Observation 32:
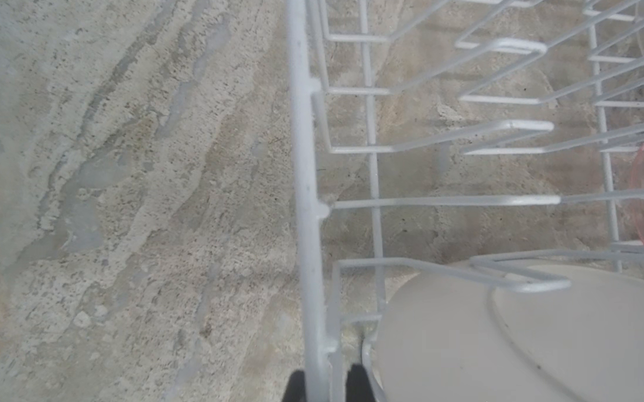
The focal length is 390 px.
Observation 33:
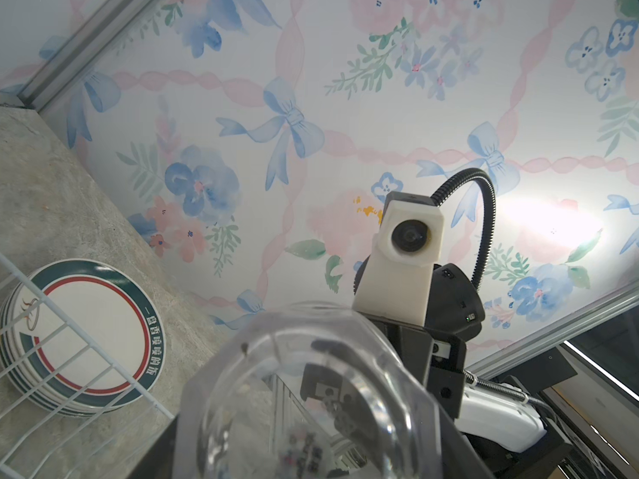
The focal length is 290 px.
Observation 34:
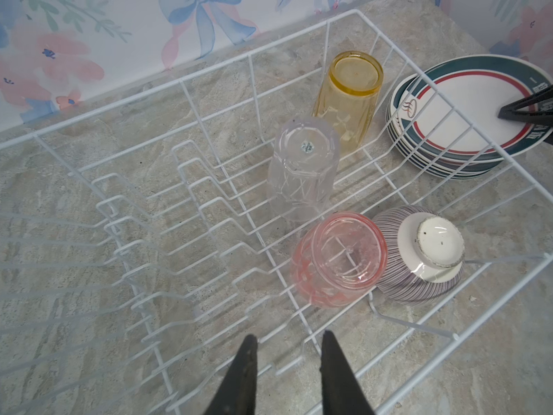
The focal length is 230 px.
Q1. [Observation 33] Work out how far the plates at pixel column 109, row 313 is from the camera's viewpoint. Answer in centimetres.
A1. About 36.1cm from the camera.

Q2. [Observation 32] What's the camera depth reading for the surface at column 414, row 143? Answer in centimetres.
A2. Its depth is about 21.7cm.

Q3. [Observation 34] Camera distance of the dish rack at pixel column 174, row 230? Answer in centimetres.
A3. It's 31.1cm away.

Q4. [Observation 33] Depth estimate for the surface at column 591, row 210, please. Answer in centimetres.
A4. It's roughly 65.8cm from the lens.

